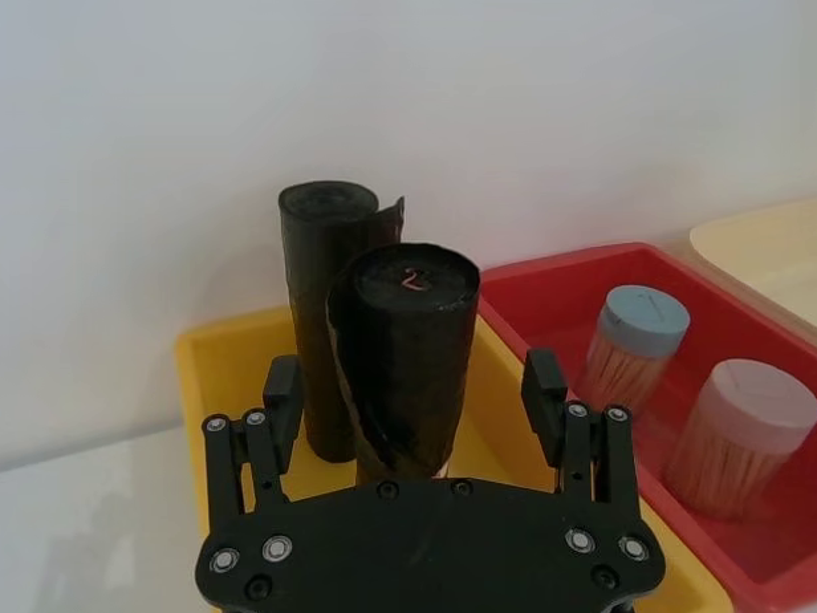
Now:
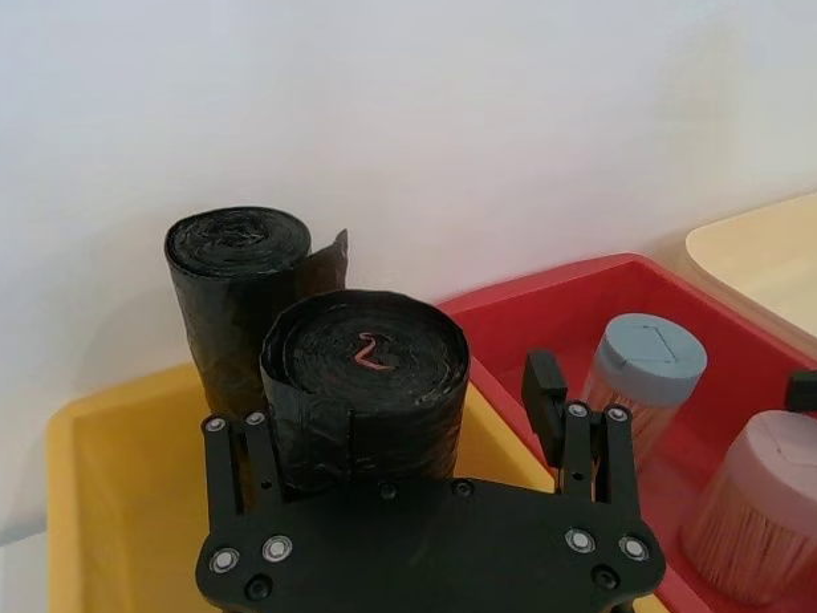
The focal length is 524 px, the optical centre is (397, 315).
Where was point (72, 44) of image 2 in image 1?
[221, 65]
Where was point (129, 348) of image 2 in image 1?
[232, 290]
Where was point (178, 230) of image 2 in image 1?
[289, 191]
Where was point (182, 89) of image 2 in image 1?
[289, 96]
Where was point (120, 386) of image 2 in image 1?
[222, 321]
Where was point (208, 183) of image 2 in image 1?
[301, 166]
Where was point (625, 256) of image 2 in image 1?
[635, 244]
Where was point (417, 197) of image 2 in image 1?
[457, 183]
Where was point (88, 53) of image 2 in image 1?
[230, 71]
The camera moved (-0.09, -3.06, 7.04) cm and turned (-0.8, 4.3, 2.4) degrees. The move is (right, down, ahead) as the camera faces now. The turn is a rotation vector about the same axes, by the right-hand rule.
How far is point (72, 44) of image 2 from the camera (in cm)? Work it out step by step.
Match in image 1: (221, 65)
Lens distortion: small
Corrected for the turn = (221, 65) rotated by (0.8, -4.3, -2.4) degrees = (164, 57)
Parallax in x = 164 − 72 = 92 px
Pixels from centre = 164 − 397 = -233 px
Depth = (focal length × move right − pixels from centre × move ahead) ÷ parallax = (524 × (-0.09) − (-233) × 7.04) ÷ 92 = (-47.16 − (-1640.32)) ÷ 92 = 1593.16 ÷ 92 = 17.3 cm
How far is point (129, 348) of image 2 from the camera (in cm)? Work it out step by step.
Match in image 1: (232, 290)
Lens distortion: small
Corrected for the turn = (232, 290) rotated by (0.8, -4.3, -2.4) degrees = (186, 290)
Parallax in y = 290 − 348 = -58 px
Pixels from centre = 290 − 315 = -25 px
Depth = (focal length × move down − pixels from centre × move ahead) ÷ parallax = (524 × (-3.06) − (-25) × 7.04) ÷ (-58) = (-1603.44 − (-176)) ÷ (-58) = -1427.44 ÷ (-58) = 24.6 cm
